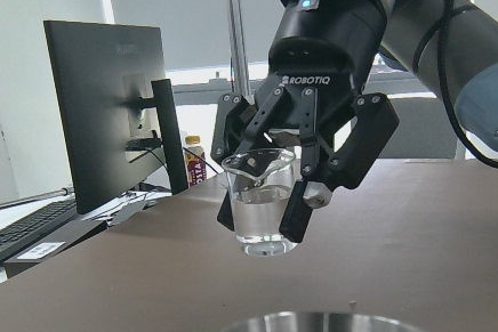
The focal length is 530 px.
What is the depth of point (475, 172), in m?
1.089
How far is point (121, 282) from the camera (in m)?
0.710
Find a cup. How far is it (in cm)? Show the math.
Position in the image: (259, 175)
Endpoints: (258, 150), (259, 256)
Span in pixels = √((259 − 258)² + (256 − 150)²) = 106 px
Real span ≈ 7.0 cm
Distance from the camera = focal length × real span ÷ span in pixels = 530 × 7.0 ÷ 106 = 35.0 cm
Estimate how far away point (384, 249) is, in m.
0.740
